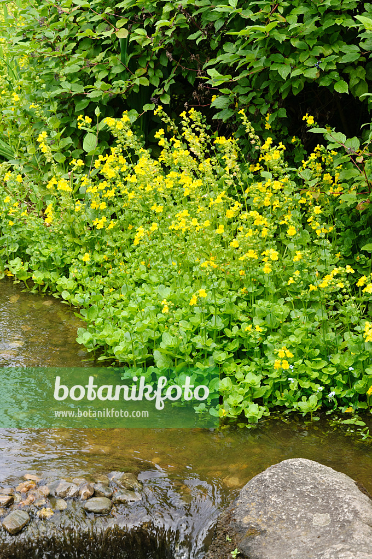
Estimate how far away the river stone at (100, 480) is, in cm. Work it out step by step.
Endpoints: (91, 476), (109, 481)
True span ≈ 7.4 cm
Span in pixels = √((109 - 91)² + (481 - 476)²) = 19 px
Focal length ≈ 540 px
Distance from the camera = focal length · true span / span in pixels = 540 · 7.4 / 19 = 210.3 cm
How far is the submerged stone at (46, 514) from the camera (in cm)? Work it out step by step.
Endpoints: (36, 513), (54, 513)
True span ≈ 6.5 cm
Span in pixels = 54 - 36 = 18 px
Distance from the camera = focal length · true span / span in pixels = 540 · 6.5 / 18 = 195.0 cm
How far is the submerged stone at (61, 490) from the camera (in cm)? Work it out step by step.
Endpoints: (47, 485), (78, 493)
True span ≈ 12.0 cm
Span in pixels = √((78 - 47)² + (493 - 485)²) = 32 px
Distance from the camera = focal length · true span / span in pixels = 540 · 12.0 / 32 = 202.5 cm
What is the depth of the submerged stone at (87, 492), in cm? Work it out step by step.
Endpoints: (86, 482), (86, 499)
True span ≈ 6.5 cm
Span in pixels = 499 - 482 = 17 px
Distance from the camera = focal length · true span / span in pixels = 540 · 6.5 / 17 = 206.5 cm
